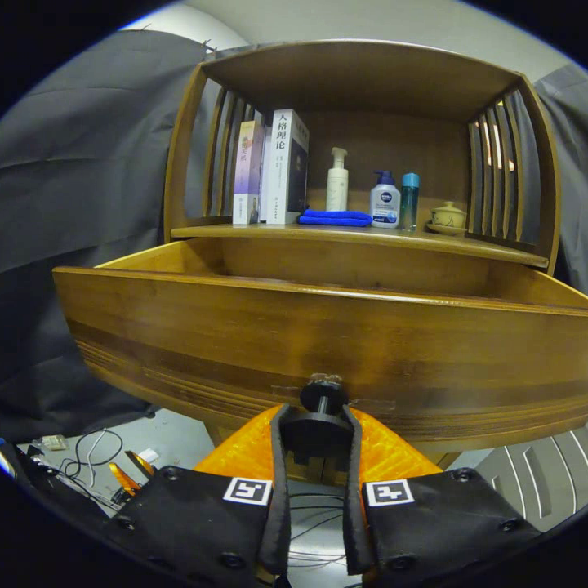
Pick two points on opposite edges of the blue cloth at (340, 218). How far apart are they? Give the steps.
True size ≈ 13.3 cm
Endpoints: (299, 217), (372, 219)
Size in pixels = √((372 - 299)² + (219 - 217)²) = 73 px
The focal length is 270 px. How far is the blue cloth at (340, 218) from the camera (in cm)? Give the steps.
Depth = focal length × true size / size in pixels = 270 × 13.3 / 73 = 49.2 cm
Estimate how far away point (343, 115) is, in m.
0.517
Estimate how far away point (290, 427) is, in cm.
11.1
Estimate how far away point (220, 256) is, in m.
0.440
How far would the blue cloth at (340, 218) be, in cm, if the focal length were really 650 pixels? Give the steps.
Depth = focal length × true size / size in pixels = 650 × 13.3 / 73 = 118.4 cm
